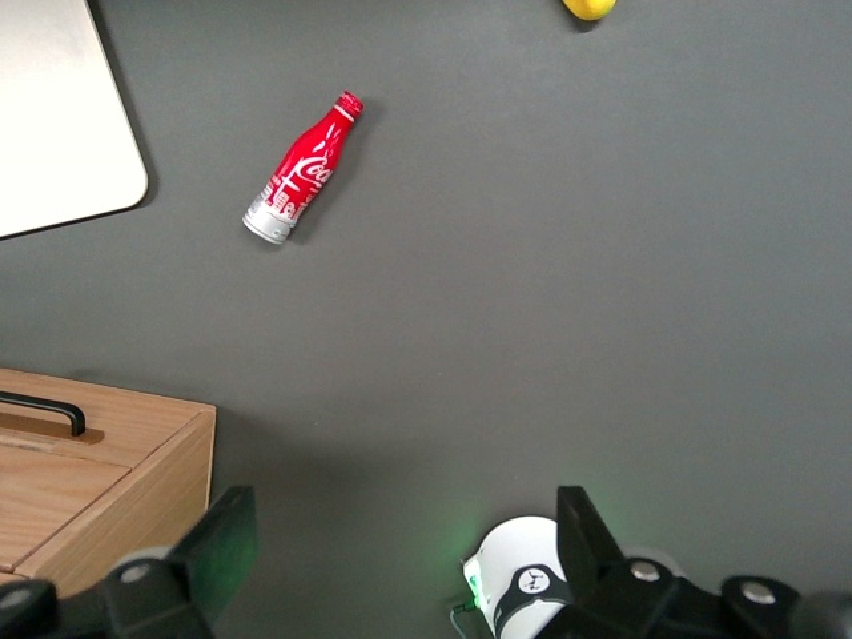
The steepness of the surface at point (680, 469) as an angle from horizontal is 0°.
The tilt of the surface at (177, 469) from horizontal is 87°.
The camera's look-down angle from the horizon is 76°.
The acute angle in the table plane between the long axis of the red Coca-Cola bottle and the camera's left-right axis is 52°.
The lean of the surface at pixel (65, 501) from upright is 3°.
